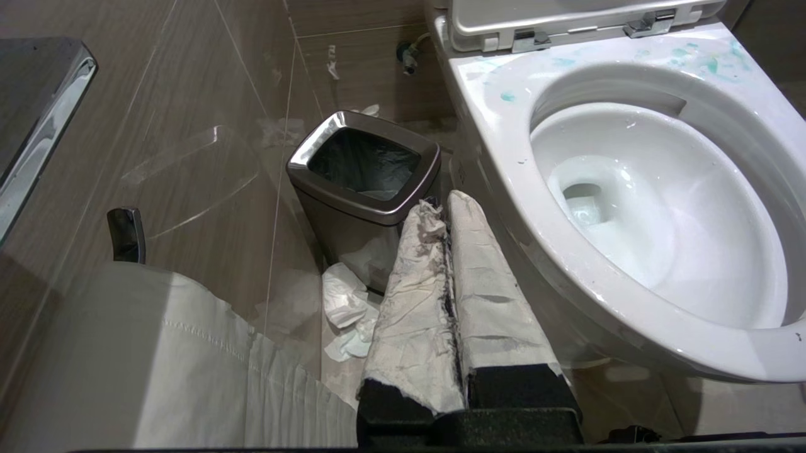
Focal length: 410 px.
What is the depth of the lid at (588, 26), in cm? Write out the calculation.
Real span ≈ 33.3 cm
Edges: (449, 26), (671, 26)
Apparent span = 671 − 449 = 222 px
Distance from the camera = focal length × real span / apparent span = 410 × 33.3 / 222 = 61.5 cm
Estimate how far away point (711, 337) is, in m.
0.374
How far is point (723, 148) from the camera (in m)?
0.572
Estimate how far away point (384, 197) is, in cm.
74.5
